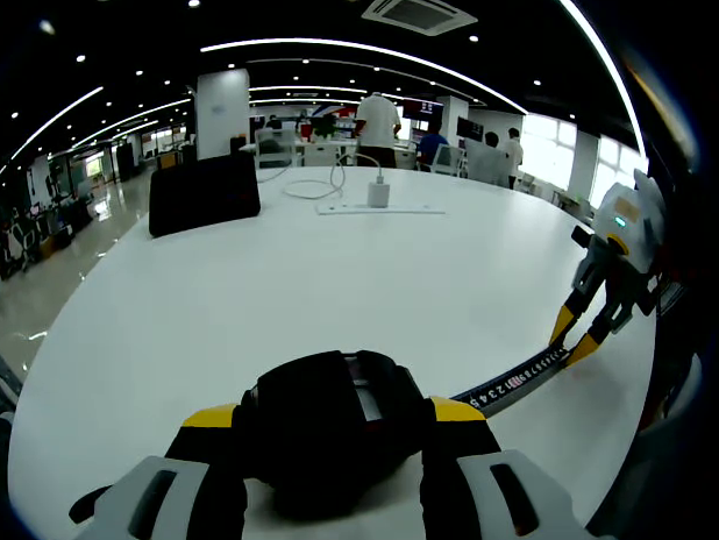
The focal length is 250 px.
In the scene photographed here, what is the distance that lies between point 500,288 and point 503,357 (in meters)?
0.132

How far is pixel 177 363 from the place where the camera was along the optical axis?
15.6cm

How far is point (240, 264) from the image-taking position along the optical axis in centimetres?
29.2

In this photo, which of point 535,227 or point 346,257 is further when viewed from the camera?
point 535,227

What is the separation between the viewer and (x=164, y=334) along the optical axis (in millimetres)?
178

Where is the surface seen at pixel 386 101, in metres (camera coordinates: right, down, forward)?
(0.388, -2.161, 2.647)

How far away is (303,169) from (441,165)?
2.594 m

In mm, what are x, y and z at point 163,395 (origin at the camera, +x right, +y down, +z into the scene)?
(-150, 95, 128)

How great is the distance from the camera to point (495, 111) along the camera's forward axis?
4.956 meters

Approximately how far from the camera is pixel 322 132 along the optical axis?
3.273m

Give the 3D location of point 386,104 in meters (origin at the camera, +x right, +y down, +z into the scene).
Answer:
(0.385, -2.120, 2.650)

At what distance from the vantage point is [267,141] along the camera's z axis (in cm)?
250.6

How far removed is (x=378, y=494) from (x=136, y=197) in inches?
222.75

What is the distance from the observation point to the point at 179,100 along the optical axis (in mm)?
3623

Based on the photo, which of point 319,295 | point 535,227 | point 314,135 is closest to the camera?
point 319,295

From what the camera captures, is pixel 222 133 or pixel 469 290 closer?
pixel 469 290

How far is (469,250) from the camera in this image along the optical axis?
389 mm

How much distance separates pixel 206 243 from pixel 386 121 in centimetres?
307.4

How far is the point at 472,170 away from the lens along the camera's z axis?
1.363 metres

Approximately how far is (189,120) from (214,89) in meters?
0.952

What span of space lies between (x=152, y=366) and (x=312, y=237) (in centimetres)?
28.0

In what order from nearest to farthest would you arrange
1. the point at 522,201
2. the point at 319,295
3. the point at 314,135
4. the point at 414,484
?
the point at 414,484
the point at 319,295
the point at 522,201
the point at 314,135
